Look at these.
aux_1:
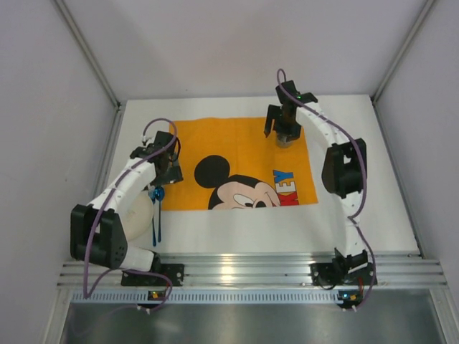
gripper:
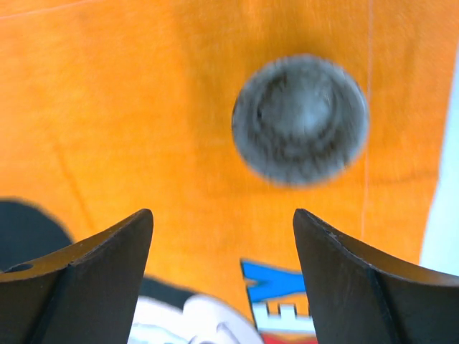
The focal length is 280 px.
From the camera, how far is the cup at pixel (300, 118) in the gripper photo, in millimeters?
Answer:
188 millimeters
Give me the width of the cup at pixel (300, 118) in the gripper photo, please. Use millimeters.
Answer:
85 millimeters
